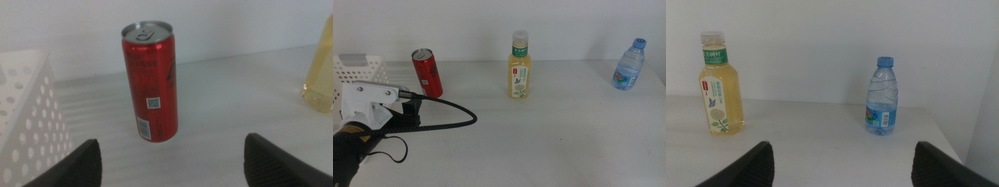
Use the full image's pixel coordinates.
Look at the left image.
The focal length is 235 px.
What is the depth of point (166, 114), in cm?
27.2
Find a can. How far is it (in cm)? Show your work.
Location: (152, 81)
Edges: (129, 83), (175, 80)
Size in pixels = sqrt((175 - 129)**2 + (83 - 80)**2) = 46 px
Real size ~ 5.1 cm
Depth = focal length * real size / size in pixels = 235 * 5.1 / 46 = 26.1 cm
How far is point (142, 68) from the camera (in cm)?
22.7
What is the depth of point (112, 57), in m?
0.454
